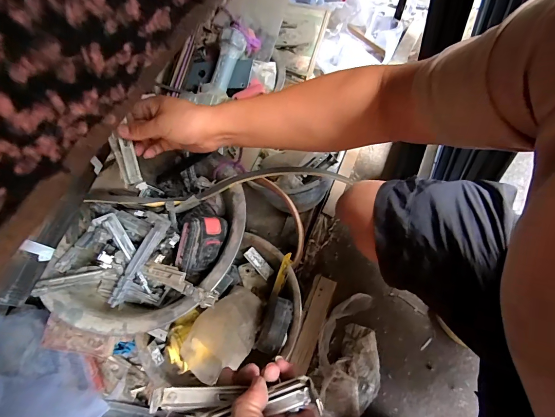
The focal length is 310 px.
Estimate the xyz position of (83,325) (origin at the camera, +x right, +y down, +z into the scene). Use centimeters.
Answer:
(-30.5, 18.4, 48.1)

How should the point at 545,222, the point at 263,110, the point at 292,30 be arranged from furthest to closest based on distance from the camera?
the point at 292,30 > the point at 263,110 > the point at 545,222

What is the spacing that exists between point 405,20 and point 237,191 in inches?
48.18

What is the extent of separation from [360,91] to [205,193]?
0.336 meters

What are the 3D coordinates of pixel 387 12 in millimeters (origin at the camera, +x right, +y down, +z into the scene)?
(468, -835, 1305)

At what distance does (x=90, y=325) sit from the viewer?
47.9 cm

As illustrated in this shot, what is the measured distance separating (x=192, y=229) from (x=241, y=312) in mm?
272

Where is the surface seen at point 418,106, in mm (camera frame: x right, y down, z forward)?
(151, -109, 327)

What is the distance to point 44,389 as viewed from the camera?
1.964ft

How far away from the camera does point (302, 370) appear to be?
2.415 feet

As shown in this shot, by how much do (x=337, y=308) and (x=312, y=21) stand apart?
82.4 cm

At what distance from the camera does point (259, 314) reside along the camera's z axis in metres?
0.728

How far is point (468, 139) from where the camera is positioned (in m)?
0.306

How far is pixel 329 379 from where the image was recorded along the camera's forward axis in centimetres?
71.0

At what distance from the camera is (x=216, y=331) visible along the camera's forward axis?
0.595 meters

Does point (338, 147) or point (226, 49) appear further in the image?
point (226, 49)

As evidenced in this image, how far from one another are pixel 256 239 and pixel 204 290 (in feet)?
1.001

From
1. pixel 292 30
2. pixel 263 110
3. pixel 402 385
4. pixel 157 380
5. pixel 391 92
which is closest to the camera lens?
pixel 391 92

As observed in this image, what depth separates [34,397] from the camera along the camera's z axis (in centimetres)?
58.0

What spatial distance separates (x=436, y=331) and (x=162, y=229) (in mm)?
698

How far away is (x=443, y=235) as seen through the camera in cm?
50.6

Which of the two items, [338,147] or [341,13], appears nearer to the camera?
[338,147]

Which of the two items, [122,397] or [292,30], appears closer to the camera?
[122,397]
